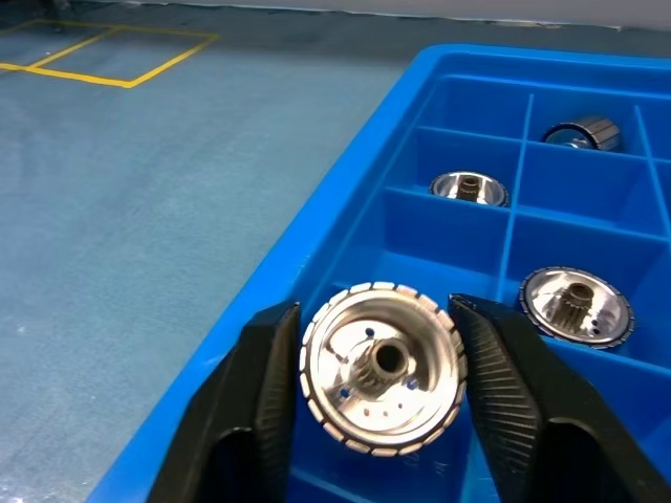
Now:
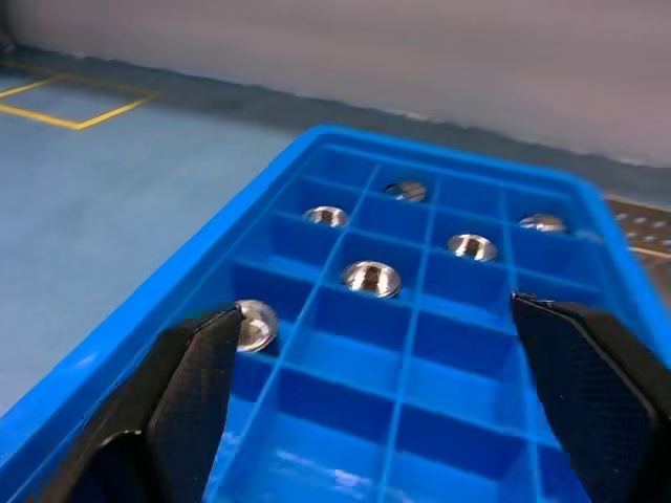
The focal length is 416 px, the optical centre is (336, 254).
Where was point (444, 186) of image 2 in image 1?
[648, 119]
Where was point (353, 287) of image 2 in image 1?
[535, 317]
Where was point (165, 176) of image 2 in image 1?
[230, 138]
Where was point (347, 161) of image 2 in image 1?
[483, 96]
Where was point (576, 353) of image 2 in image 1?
on the gripper
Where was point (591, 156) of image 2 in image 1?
out of view
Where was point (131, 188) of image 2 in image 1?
[190, 157]
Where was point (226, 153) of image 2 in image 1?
[304, 100]
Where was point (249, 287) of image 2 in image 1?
hidden
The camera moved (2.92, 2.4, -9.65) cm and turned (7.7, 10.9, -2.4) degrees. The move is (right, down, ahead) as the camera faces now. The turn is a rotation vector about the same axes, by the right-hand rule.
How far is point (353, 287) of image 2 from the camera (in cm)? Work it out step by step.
Same point in image 1: (535, 317)
Lens distortion: small
With the camera's turn undone = (535, 317) rotated by (-7.7, -10.9, 2.4) degrees = (445, 376)
Parallax in x = 445 - 353 = 92 px
Pixels from centre = 445 - 336 = 109 px
Depth = (focal length * move right - pixels from centre * move ahead) / parallax = (416 * 2.92 - 109 * (-9.65)) / 92 = (1214.72 - (-1051.85)) / 92 = 2266.57 / 92 = 24.6 cm
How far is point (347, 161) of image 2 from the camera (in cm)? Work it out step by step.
Same point in image 1: (483, 96)
Lens distortion: small
With the camera's turn undone = (483, 96) rotated by (-7.7, -10.9, 2.4) degrees = (399, 167)
Parallax in x = 399 - 347 = 52 px
Pixels from centre = 399 - 336 = 63 px
Depth = (focal length * move right - pixels from centre * move ahead) / parallax = (416 * 2.92 - 63 * (-9.65)) / 52 = (1214.72 - (-607.95)) / 52 = 1822.67 / 52 = 35.1 cm
